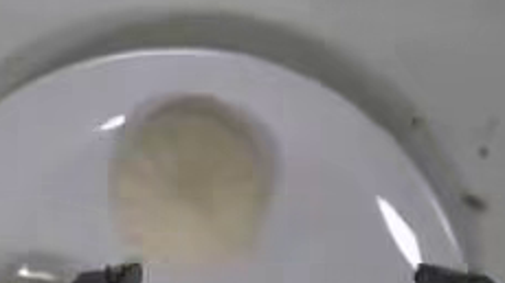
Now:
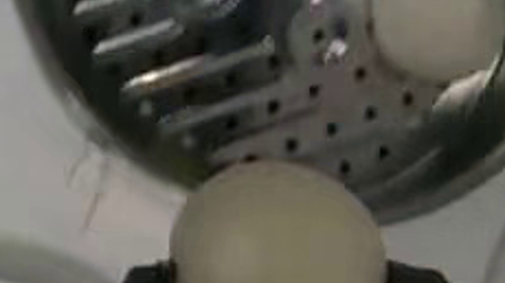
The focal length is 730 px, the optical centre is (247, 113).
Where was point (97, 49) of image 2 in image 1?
out of view
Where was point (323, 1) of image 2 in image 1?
out of view
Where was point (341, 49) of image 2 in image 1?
out of view
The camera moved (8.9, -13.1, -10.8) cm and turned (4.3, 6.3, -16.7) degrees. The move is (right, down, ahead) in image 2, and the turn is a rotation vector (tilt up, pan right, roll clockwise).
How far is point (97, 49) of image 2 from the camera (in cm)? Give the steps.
In image 1: out of view, so can't triangulate
Depth by eye ≈ 37.6 cm
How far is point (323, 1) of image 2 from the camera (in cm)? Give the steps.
In image 1: out of view, so can't triangulate
Depth by eye ≈ 40.5 cm
